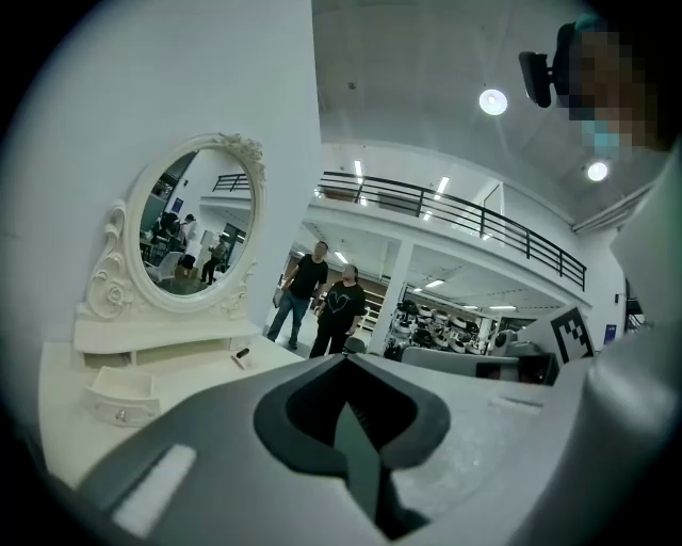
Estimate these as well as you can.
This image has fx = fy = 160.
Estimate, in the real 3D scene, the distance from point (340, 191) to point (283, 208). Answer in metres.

2.83 m.

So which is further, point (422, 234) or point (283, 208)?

Point (422, 234).

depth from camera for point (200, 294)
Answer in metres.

0.52 m.

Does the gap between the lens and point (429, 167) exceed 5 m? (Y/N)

N.

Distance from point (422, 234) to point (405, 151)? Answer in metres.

2.40 m.

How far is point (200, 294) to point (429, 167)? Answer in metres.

4.84 m.

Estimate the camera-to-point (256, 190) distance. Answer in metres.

0.61 m.

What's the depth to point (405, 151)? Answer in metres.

3.25 m.

